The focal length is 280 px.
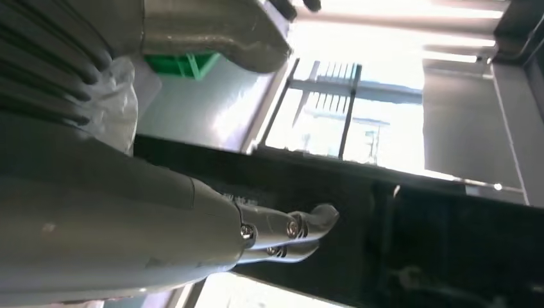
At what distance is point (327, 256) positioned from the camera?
9.51 inches

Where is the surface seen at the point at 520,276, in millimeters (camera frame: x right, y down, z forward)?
(188, 91, 207)

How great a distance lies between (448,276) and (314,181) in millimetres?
134

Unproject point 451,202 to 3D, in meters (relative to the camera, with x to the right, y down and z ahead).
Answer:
(0.157, 0.040, 0.239)

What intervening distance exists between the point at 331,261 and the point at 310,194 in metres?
0.07

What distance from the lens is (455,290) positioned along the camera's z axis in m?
0.21

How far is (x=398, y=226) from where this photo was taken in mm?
240

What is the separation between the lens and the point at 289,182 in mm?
281

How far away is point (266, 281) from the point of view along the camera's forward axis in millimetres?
243

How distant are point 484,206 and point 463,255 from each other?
4.7 centimetres

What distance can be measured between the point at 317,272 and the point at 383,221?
0.07 meters

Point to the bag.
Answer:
(118,96)

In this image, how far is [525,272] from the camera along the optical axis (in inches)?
8.15

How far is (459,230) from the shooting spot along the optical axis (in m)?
0.23

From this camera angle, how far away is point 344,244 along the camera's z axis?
243mm
